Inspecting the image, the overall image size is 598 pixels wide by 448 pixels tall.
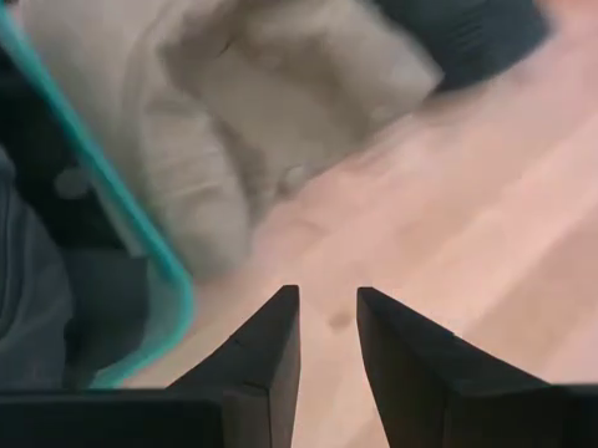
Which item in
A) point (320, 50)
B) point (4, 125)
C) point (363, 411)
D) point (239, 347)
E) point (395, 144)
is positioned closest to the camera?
point (239, 347)

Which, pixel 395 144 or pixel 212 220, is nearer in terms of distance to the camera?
pixel 212 220

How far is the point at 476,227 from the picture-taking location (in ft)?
0.832

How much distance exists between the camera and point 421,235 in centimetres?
24.4

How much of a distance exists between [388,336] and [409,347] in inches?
0.41

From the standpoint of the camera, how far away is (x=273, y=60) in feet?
0.667

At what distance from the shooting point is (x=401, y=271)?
23.6 cm

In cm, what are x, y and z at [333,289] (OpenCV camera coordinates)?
(1.9, 3.6, 22.5)

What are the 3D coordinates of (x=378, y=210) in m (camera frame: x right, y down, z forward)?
(0.047, -0.008, 0.241)

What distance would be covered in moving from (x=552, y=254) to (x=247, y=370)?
26.2 centimetres

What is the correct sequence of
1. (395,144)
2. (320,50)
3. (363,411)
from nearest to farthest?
(320,50) < (363,411) < (395,144)

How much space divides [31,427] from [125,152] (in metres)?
0.145

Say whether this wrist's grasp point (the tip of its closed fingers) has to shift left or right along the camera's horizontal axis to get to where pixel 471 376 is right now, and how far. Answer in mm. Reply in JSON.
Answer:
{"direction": "right", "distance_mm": 19}

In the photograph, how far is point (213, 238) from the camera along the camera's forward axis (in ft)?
0.567

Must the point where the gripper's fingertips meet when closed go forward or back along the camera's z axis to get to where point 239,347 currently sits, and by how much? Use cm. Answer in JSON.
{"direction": "back", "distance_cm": 3.9}

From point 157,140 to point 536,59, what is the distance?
0.275 m

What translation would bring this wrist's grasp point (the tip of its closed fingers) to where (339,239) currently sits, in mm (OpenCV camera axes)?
(16, -11, 122)

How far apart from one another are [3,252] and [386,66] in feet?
0.628

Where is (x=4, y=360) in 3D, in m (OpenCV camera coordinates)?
(-0.117, 0.054, 0.154)

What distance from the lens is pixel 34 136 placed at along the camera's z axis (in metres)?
0.164

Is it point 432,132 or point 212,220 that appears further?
point 432,132

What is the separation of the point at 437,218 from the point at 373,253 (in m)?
0.049

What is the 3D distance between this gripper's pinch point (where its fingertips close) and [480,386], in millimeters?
56

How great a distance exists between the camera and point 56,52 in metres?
0.186

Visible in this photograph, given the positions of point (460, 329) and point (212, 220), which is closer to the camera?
point (212, 220)

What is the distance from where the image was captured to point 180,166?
16.8 centimetres

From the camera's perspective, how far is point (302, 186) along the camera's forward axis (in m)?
0.233
